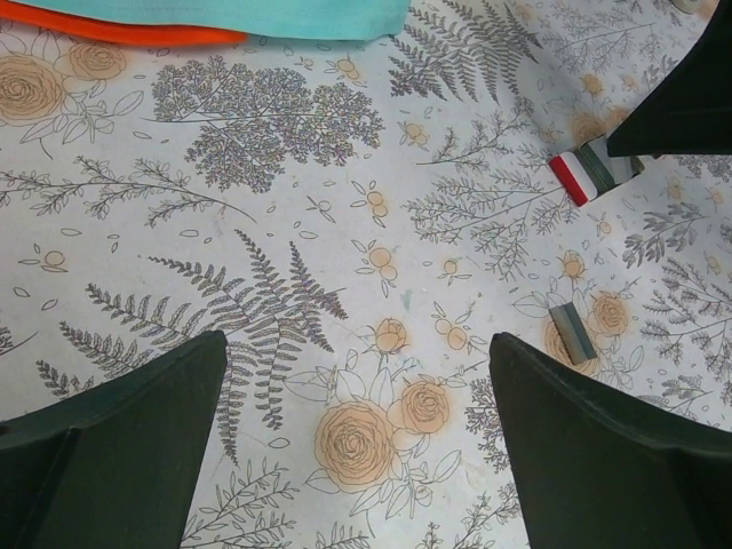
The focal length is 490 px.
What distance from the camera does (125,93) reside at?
256mm

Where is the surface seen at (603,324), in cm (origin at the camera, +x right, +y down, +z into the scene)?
(14.8, 3.1, 30.6)

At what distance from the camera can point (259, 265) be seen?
0.246 metres

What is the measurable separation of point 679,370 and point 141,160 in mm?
343

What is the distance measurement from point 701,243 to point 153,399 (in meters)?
0.402

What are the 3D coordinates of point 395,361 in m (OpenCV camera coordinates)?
(0.015, 0.045, 0.251)

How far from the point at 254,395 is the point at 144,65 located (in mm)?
186

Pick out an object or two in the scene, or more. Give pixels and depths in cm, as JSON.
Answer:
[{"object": "loose strip", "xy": [570, 334], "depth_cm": 28.8}]

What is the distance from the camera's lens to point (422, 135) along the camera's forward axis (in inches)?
12.33

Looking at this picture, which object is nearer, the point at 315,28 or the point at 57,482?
the point at 57,482

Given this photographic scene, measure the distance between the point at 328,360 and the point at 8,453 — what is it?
0.183 meters

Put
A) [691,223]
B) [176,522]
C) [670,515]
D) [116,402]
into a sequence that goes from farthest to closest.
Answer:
[691,223], [176,522], [116,402], [670,515]

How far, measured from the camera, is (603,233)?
13.18 inches

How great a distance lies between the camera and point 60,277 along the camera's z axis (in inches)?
8.41

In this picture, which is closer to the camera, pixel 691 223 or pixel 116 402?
pixel 116 402

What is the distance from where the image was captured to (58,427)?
0.077 metres

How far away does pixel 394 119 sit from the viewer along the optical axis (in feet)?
1.016

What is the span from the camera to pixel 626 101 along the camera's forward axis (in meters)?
0.400
